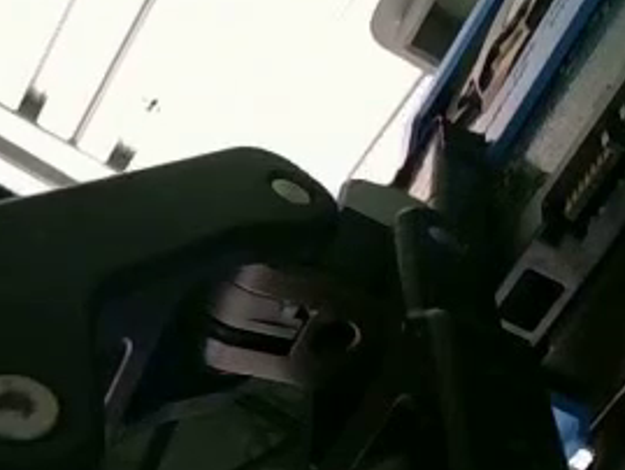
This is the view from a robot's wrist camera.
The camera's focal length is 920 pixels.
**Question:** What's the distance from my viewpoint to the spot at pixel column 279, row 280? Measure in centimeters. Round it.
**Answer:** 11 cm.

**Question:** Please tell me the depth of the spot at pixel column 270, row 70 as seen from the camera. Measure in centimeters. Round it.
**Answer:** 38 cm.

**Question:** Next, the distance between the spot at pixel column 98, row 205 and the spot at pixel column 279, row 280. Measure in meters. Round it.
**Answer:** 0.02 m.

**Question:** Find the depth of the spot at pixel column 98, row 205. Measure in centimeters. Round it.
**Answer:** 10 cm.

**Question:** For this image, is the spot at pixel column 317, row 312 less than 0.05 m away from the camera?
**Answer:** No.

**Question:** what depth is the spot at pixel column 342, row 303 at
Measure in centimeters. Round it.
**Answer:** 11 cm.

